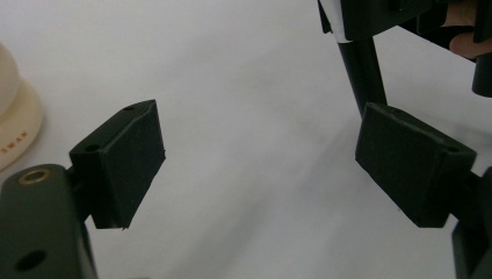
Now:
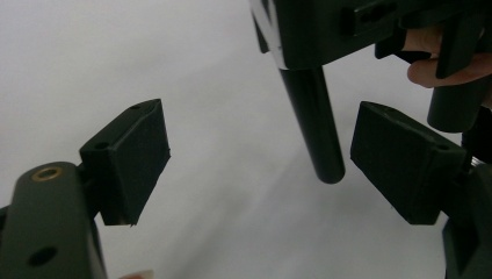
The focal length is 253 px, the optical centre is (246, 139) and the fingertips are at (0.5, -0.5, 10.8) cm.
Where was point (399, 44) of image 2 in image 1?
[440, 20]
